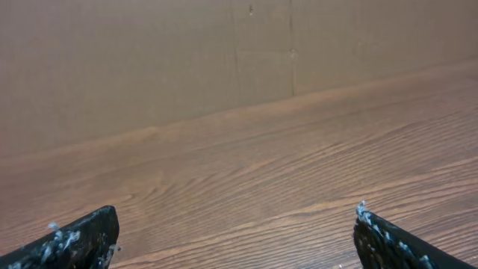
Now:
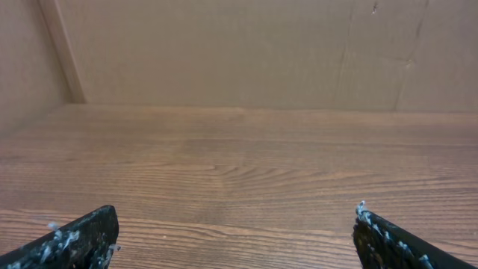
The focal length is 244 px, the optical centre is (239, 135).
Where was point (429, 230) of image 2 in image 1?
[331, 191]
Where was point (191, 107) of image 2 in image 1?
[98, 138]
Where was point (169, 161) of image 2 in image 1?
[79, 204]
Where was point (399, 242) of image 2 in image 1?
on the gripper
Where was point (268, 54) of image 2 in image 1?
[165, 68]
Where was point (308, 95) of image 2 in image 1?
[216, 98]
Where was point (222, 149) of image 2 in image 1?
[138, 175]
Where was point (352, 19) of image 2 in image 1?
[234, 22]
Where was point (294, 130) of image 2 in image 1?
[209, 135]
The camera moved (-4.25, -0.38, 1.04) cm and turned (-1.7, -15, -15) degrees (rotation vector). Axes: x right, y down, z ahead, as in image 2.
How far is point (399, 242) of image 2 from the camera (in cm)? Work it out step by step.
Match in image 1: it moves with the camera, so can't triangulate
Estimated depth ≈ 7.0 cm
